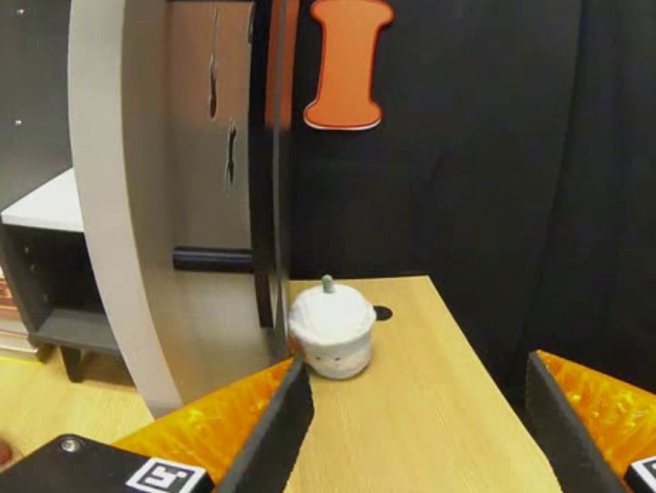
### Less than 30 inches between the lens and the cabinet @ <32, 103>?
Yes.

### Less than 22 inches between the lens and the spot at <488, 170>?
No.

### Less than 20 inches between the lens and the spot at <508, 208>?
No.

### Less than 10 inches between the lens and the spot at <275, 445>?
Yes.

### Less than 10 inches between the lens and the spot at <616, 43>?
No.

